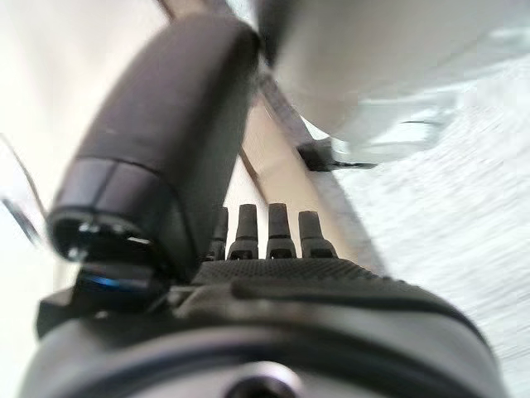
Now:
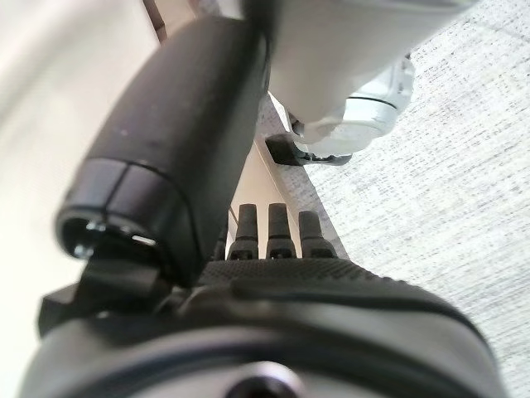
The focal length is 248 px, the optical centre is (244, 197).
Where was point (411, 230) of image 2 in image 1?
[444, 228]
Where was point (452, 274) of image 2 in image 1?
[484, 269]
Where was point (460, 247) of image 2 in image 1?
[493, 242]
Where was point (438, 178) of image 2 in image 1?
[469, 175]
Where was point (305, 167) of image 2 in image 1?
[335, 172]
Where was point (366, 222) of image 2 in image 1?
[398, 222]
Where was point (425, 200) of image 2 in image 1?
[457, 197]
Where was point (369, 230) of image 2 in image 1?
[402, 230]
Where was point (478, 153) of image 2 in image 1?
[508, 150]
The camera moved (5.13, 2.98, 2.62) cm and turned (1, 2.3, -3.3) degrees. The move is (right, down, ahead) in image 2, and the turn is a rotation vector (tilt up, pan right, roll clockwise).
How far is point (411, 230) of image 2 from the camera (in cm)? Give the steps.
Match in image 1: (444, 228)
Lens distortion: small
Corrected for the turn = (444, 228) rotated by (-1, -2.3, 3.3) degrees = (426, 242)
Shift in x = 426 - 411 = 15 px
Pixels from centre = 426 - 244 = 182 px
Depth = (focal length * move right - pixels from centre * move ahead) / shift = (248 * 5.13 - 182 * 2.62) / 15 = (1272.24 - 476.84) / 15 = 795.4 / 15 = 53.0 cm
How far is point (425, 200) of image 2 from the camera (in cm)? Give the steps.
Match in image 1: (457, 197)
Lens distortion: small
Corrected for the turn = (457, 197) rotated by (-1, -2.3, 3.3) degrees = (440, 213)
Shift in x = 440 - 425 = 15 px
Pixels from centre = 440 - 244 = 196 px
Depth = (focal length * move right - pixels from centre * move ahead) / shift = (248 * 5.13 - 196 * 2.62) / 15 = (1272.24 - 513.52) / 15 = 758.72 / 15 = 50.6 cm
